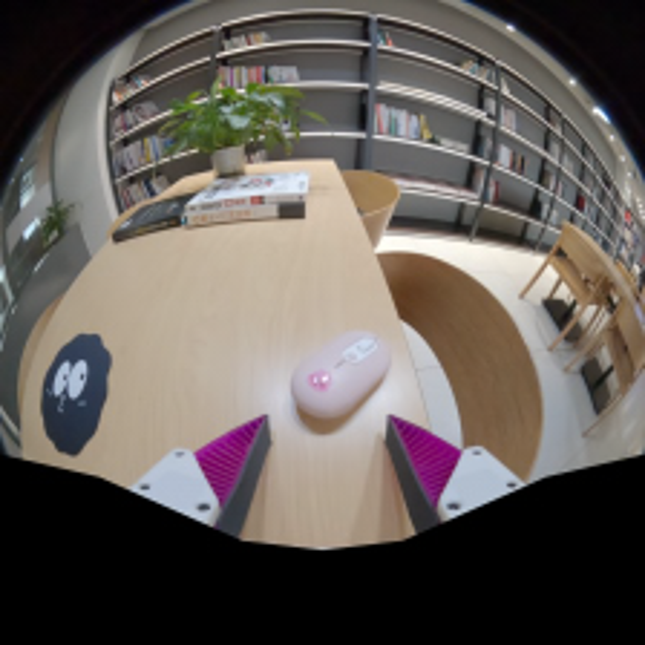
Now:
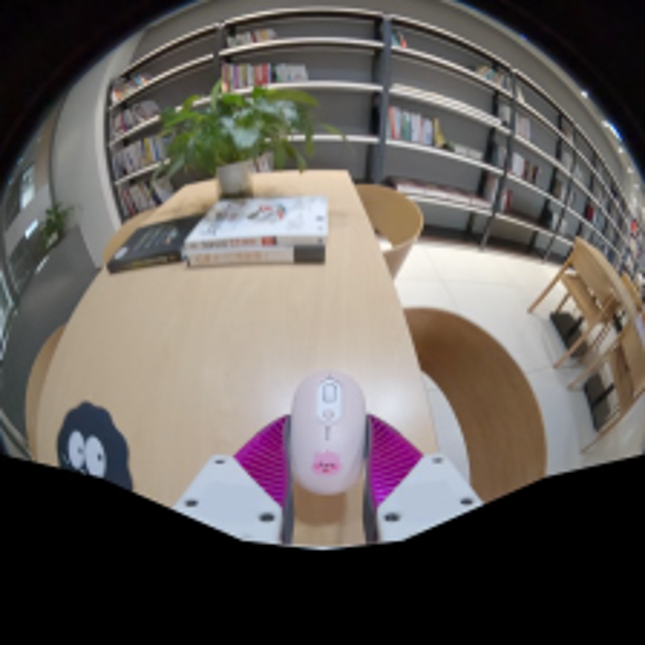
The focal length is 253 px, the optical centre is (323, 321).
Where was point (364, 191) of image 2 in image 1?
[348, 176]
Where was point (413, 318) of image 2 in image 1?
[388, 262]
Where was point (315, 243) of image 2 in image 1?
[296, 200]
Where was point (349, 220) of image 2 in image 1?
[331, 191]
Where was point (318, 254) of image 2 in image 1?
[299, 211]
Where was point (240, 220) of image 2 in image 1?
[233, 189]
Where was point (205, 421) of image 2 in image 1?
[189, 327]
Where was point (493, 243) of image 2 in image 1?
[484, 234]
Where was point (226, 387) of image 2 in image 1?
[211, 301]
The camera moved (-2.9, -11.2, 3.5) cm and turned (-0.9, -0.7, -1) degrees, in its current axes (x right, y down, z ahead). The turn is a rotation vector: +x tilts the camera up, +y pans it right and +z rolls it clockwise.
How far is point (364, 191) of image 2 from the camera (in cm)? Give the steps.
Same point in image 1: (348, 176)
Lens distortion: too large to triangulate
Depth by eye ≈ 84.8 cm
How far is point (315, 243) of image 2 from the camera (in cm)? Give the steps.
Same point in image 1: (296, 200)
Lens distortion: too large to triangulate
Depth by eye ≈ 41.8 cm
